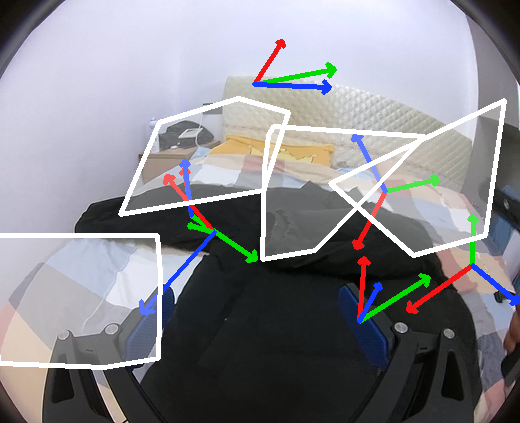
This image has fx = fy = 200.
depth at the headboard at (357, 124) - 936 mm
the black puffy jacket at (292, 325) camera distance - 231 mm
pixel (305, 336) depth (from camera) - 216 mm
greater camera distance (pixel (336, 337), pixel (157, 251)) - Pixel (157, 251)
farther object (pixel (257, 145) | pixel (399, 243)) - Pixel (257, 145)
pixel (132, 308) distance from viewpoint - 272 mm
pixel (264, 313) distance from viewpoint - 253 mm
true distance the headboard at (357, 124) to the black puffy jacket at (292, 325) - 1141 mm
